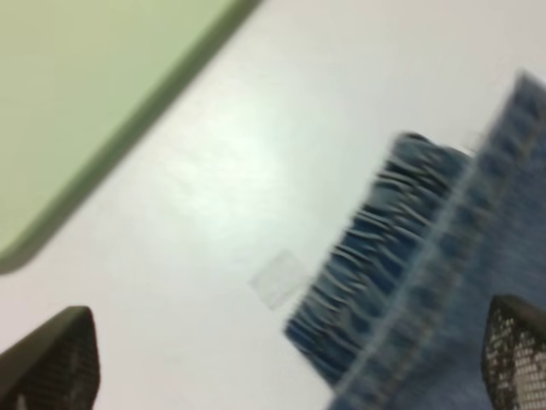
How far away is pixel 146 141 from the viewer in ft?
1.009

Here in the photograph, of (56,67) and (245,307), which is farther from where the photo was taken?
(56,67)

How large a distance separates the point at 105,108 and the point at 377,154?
0.541 ft

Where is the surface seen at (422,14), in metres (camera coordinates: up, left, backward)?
(0.110, -0.085, -0.303)

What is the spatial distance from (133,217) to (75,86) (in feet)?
0.313

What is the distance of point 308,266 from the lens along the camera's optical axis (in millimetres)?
270

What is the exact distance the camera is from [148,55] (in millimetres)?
322

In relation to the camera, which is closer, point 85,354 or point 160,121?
point 85,354

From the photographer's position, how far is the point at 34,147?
0.317m

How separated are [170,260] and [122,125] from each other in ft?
0.291

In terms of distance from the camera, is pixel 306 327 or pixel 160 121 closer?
pixel 306 327

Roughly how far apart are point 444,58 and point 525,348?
218 mm

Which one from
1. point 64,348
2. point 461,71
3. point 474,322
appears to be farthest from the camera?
point 461,71

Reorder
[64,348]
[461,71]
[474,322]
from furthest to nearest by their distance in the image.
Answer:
1. [461,71]
2. [474,322]
3. [64,348]

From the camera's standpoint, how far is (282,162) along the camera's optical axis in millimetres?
289

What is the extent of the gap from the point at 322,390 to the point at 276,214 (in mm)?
92

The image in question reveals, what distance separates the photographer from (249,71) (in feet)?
1.015

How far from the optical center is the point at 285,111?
0.298 meters

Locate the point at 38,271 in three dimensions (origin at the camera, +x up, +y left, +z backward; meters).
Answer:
(-0.037, 0.133, -0.296)

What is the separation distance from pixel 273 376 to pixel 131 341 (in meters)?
0.078

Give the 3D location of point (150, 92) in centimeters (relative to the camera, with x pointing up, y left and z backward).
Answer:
(6.8, 7.5, -31.5)

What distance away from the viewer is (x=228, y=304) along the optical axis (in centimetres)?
27.3

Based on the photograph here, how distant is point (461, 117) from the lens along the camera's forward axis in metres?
0.280
